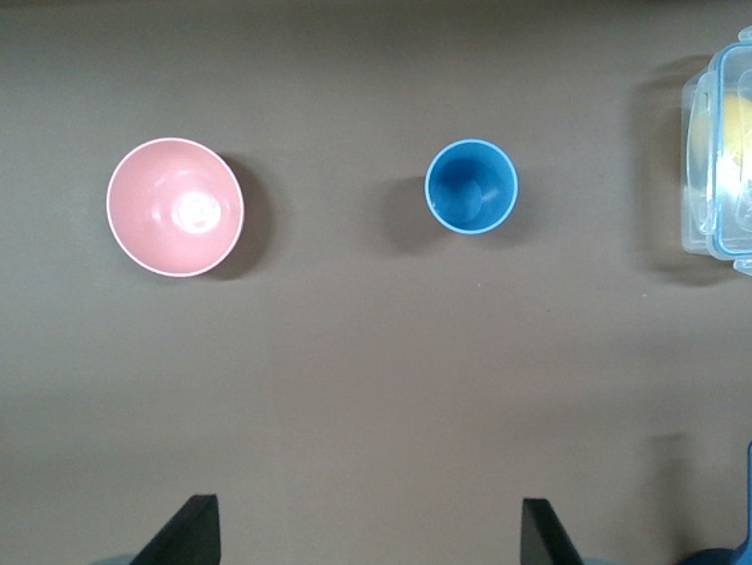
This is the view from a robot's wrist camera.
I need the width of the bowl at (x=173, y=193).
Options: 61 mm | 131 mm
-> 131 mm
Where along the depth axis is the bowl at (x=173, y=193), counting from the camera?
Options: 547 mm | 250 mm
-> 547 mm
